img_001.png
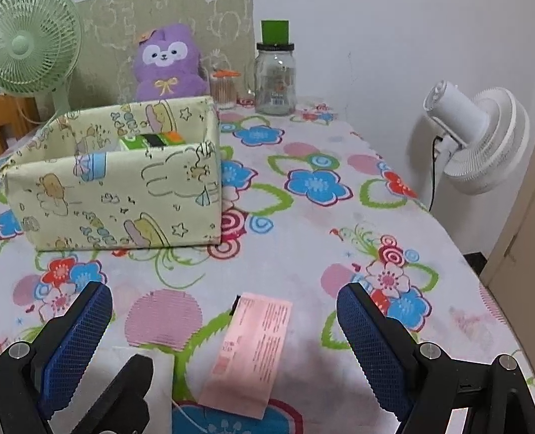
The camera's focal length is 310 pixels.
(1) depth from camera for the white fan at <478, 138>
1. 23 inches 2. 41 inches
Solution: 1. 23 inches
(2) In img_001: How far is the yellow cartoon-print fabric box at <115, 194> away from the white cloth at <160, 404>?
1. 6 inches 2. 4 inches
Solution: 1. 6 inches
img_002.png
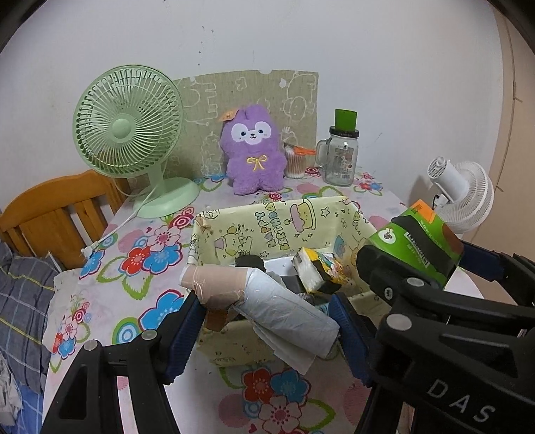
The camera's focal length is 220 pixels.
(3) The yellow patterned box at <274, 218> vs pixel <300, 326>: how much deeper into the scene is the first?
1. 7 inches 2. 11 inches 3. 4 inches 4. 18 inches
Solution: 1. 7 inches
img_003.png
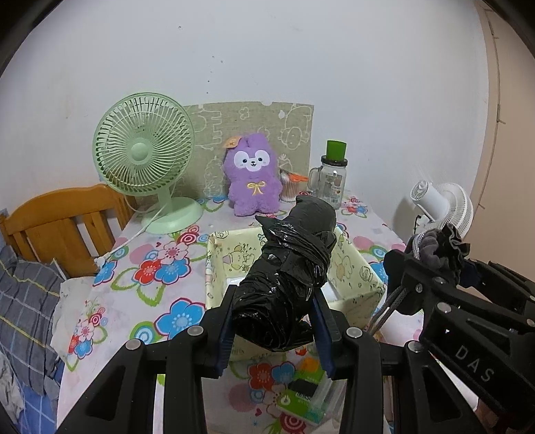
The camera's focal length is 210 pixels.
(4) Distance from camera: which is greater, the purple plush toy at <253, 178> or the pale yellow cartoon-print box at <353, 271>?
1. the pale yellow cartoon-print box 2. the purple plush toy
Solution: 2. the purple plush toy
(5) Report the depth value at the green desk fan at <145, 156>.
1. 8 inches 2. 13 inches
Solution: 2. 13 inches
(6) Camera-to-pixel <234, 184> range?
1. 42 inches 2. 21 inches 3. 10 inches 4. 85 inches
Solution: 2. 21 inches
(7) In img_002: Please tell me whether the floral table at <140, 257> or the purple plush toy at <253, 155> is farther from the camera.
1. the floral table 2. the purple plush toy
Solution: 2. the purple plush toy
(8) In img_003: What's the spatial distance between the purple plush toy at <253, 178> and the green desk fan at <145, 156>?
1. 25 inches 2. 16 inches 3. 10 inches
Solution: 3. 10 inches
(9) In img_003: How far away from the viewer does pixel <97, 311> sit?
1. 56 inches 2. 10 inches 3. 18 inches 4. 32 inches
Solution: 2. 10 inches
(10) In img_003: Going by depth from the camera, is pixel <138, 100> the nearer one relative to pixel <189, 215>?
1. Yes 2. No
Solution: 1. Yes
